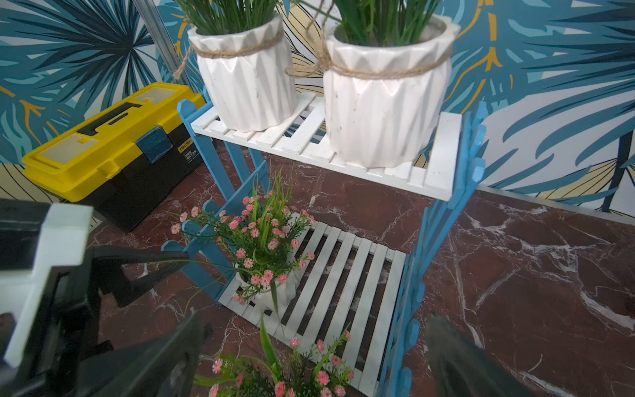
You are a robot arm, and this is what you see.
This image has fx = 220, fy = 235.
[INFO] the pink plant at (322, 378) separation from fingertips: 15.0 cm
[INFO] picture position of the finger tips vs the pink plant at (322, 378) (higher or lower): higher
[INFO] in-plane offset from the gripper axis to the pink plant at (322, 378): 0.8 cm right, 14.1 cm down
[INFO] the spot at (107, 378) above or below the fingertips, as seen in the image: below
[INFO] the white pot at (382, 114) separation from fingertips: 12.2 cm
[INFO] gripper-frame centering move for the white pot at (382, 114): 4.5 cm right, 6.7 cm up
